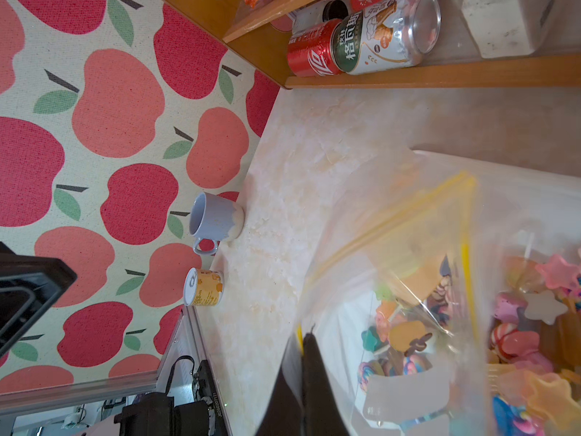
Looking at this photo, would you say the spot at x=170, y=108 is nearer to the camera than the spot at x=561, y=37? Answer: no
I'm wondering how far the spot at x=77, y=173 is from the spot at x=170, y=108. In inches, please. Answer: around 8.3 inches
Which one's nearer, the spot at x=565, y=73 or the spot at x=77, y=173? Answer: the spot at x=565, y=73
What's the spatial distance between the spot at x=565, y=73 and the spot at x=422, y=353? In inches, please. Answer: around 8.9 inches
How far away from the viewer does the spot at x=422, y=353 sit? In inches, please. Answer: around 7.8 inches
Between the spot at x=182, y=423 and the spot at x=555, y=362, which is further from where the shot was taken? Answer: the spot at x=182, y=423
